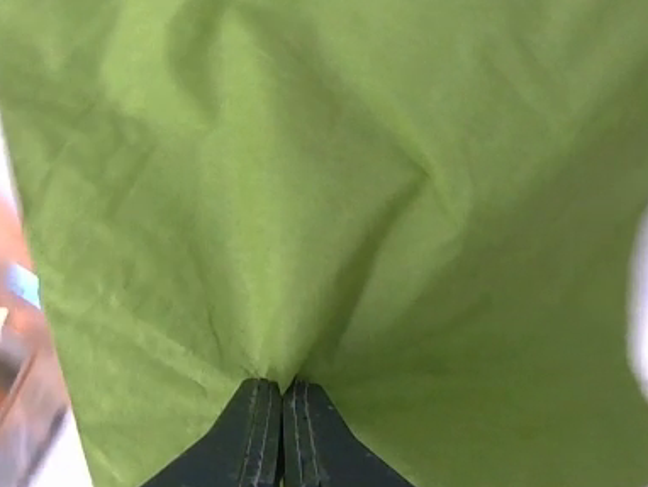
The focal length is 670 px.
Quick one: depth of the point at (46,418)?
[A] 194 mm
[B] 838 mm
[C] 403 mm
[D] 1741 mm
[C]
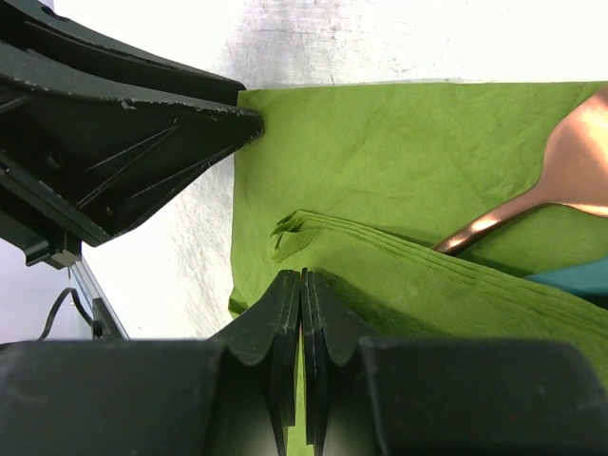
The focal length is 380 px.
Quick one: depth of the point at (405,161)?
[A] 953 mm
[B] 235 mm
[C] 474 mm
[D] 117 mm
[D]
